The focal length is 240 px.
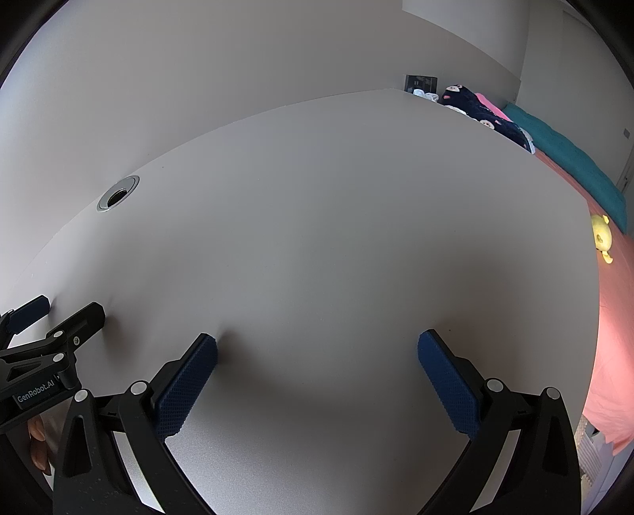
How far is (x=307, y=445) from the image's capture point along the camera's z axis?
0.084 m

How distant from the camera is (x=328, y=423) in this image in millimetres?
90

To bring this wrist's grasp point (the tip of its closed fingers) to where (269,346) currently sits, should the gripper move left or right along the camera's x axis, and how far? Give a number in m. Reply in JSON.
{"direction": "left", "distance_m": 0.024}

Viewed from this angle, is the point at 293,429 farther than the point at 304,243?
No

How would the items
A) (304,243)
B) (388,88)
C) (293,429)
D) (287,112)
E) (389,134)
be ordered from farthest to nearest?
1. (388,88)
2. (287,112)
3. (389,134)
4. (304,243)
5. (293,429)

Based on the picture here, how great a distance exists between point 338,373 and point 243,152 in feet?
0.734

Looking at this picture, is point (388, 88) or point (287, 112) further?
point (388, 88)

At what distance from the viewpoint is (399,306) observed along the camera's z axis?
12.3 cm

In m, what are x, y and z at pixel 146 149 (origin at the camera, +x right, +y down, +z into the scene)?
(-0.214, -0.147, 0.224)

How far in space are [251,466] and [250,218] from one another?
151 mm

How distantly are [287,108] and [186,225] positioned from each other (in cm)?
25.8

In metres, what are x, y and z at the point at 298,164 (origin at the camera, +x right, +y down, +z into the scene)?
(-0.015, -0.092, 0.205)

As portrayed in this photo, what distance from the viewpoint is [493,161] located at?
0.232m

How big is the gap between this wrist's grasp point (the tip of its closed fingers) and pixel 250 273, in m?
0.051

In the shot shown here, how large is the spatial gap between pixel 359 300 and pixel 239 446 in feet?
0.310

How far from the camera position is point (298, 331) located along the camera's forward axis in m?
0.116

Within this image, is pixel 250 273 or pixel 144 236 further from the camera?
pixel 144 236

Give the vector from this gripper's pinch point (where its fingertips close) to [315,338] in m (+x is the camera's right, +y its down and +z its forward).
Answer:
(-0.001, -0.002, -0.015)

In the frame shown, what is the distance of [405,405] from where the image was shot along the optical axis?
9.3cm

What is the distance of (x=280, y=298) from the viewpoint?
127mm

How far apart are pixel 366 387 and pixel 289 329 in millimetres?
46

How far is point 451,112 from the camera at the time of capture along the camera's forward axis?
0.347 meters

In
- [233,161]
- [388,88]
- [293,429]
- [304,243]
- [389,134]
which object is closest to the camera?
[293,429]

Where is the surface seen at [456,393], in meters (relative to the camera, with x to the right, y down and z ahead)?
(0.049, 0.045, 0.066)

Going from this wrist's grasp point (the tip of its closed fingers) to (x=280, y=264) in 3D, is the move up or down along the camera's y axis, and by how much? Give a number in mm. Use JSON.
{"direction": "up", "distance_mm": 38}

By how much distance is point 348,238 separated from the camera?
151 millimetres

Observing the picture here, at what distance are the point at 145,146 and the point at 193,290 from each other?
0.235 metres
